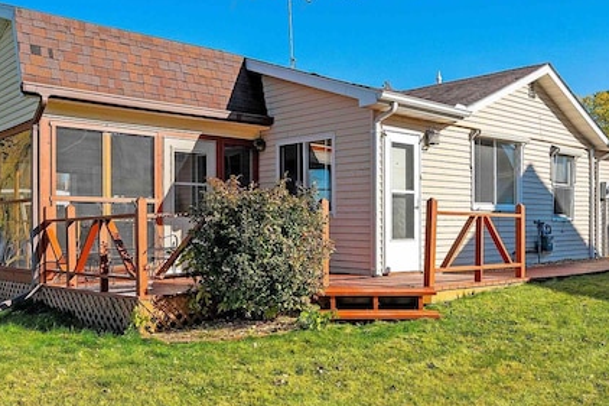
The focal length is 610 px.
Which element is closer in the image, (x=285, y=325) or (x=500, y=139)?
(x=285, y=325)

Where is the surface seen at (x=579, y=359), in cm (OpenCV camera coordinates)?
(240, 136, 525)

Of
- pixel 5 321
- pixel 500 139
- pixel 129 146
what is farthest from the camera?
pixel 500 139

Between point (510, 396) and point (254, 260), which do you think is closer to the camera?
point (510, 396)

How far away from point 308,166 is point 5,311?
4.72 m

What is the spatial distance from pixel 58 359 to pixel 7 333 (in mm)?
1701

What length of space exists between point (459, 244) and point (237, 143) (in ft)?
13.3

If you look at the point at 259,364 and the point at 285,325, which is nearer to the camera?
the point at 259,364

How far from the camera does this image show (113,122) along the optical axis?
28.3 feet

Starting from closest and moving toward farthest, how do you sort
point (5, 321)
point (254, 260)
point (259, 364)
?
point (259, 364), point (254, 260), point (5, 321)

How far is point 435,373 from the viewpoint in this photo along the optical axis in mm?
4921

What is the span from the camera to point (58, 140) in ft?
26.9

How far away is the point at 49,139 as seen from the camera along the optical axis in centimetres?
805

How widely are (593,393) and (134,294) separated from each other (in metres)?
4.69

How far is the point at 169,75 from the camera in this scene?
934 centimetres

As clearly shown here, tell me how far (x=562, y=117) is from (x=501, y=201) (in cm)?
268

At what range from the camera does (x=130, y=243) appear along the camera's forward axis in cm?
884

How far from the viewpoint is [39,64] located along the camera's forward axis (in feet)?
26.4

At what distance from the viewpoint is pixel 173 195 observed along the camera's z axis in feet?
30.3

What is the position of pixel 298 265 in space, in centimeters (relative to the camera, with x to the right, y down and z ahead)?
(-7, 66, 645)

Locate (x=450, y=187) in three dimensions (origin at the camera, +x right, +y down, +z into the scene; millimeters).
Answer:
(2410, -258, 9991)

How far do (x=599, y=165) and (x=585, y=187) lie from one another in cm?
89

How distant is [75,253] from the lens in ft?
27.1
